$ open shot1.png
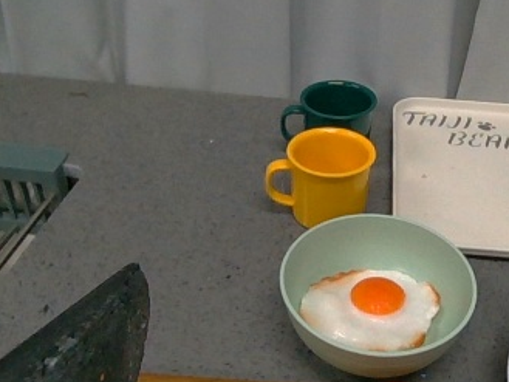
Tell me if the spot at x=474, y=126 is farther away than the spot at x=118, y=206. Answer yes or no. Yes.
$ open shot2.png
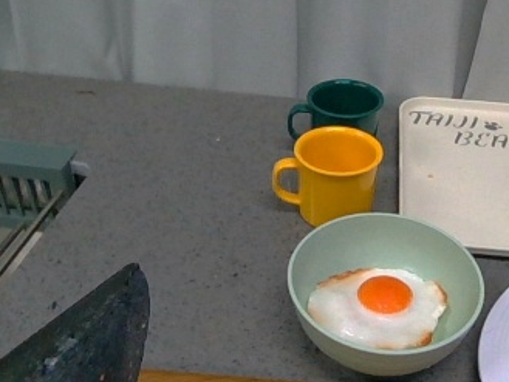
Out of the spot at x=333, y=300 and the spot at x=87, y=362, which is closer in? The spot at x=87, y=362.
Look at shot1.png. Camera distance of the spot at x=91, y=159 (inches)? 26.1 inches.
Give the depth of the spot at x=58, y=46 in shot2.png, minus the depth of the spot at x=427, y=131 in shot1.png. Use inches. 4.7 inches.
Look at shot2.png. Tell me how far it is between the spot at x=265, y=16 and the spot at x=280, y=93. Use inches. 3.9 inches.
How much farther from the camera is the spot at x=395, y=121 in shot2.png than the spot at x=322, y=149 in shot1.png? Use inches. 6.0 inches.
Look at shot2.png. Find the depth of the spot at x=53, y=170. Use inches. 25.4 inches.
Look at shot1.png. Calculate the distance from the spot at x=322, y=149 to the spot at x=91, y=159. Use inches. 9.8 inches.
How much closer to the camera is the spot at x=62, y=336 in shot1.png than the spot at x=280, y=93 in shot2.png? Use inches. 27.0 inches.
